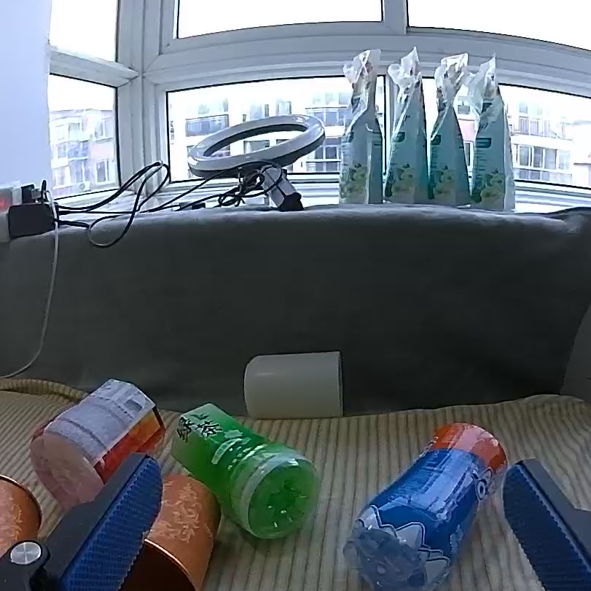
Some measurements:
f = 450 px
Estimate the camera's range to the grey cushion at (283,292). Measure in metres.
0.462 metres.
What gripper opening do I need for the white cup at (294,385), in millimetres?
65 millimetres.
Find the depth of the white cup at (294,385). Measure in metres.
0.436 metres.
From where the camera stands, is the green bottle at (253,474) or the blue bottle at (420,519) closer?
The blue bottle.
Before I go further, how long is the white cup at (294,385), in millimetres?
97 millimetres.
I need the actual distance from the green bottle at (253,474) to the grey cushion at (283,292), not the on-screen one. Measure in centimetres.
23.1 centimetres.
